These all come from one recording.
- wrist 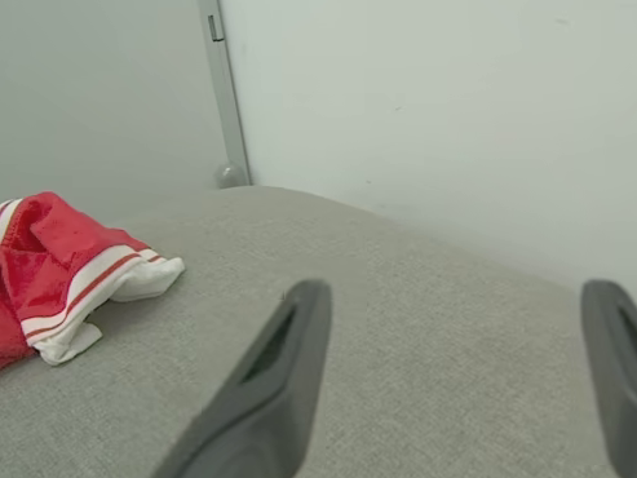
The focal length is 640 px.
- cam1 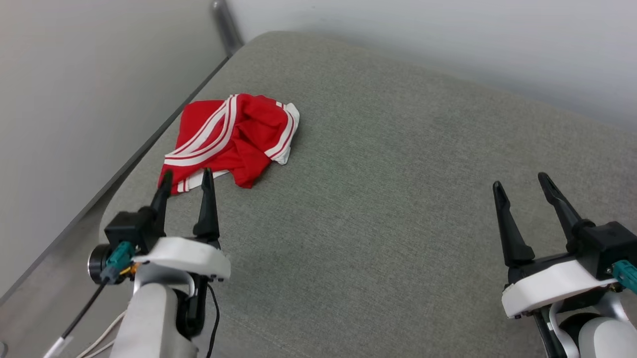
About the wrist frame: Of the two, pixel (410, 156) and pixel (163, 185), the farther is pixel (163, 185).
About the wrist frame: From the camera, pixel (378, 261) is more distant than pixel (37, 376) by 98 millimeters.
